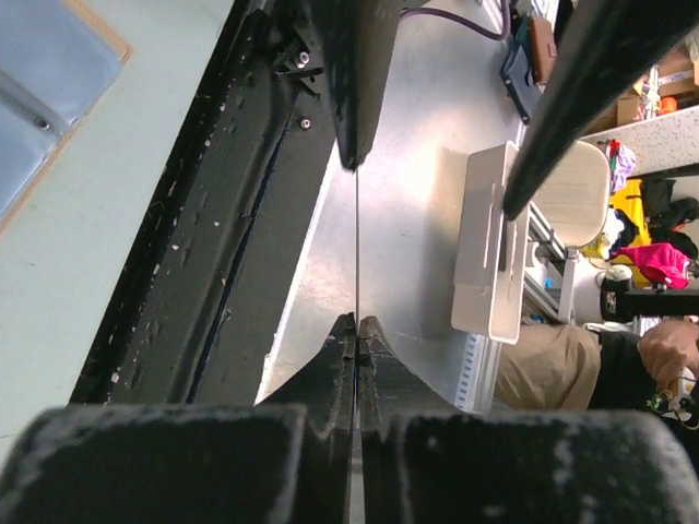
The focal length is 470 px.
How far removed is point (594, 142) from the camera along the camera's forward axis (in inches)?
138.70

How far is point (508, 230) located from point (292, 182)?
1.210 ft

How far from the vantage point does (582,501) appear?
0.097 feet

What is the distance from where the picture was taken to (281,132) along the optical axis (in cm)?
41.3

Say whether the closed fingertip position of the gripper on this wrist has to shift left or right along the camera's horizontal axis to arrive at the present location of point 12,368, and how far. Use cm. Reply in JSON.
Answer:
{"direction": "left", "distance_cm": 19.5}

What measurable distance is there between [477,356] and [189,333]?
47.1cm

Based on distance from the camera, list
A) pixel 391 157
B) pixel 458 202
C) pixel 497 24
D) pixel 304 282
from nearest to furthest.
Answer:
pixel 304 282
pixel 391 157
pixel 458 202
pixel 497 24

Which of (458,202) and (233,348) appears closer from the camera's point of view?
(233,348)

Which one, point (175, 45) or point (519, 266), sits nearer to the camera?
point (175, 45)

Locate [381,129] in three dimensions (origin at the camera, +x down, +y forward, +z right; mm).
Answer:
(-147, 520, 36)

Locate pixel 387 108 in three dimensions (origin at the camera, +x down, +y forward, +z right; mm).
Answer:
(-172, 526, 43)

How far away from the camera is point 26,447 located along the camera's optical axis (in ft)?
0.110

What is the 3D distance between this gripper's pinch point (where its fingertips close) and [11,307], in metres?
0.229

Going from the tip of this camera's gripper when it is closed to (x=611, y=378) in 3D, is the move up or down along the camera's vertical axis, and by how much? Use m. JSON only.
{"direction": "down", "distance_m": 0.192}

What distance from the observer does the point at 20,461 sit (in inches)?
1.29

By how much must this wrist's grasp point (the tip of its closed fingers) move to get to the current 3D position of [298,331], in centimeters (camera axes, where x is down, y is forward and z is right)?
(4.4, 28.2, -4.9)

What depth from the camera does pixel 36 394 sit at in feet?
0.917

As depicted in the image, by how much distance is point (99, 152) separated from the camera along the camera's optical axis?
30.5cm

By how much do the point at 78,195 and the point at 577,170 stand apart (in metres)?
1.383

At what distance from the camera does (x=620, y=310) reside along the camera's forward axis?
889 mm

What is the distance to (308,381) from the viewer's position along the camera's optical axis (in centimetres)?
9.0

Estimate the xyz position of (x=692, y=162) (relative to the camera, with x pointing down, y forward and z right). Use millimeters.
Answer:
(-778, 3545, 2676)

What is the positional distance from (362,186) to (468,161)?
9.34 inches

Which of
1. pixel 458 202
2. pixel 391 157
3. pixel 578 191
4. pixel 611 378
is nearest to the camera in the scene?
pixel 391 157

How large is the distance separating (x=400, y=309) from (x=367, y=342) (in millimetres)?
441

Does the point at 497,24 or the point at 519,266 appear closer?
the point at 519,266

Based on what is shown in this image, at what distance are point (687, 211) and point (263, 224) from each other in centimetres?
449.6
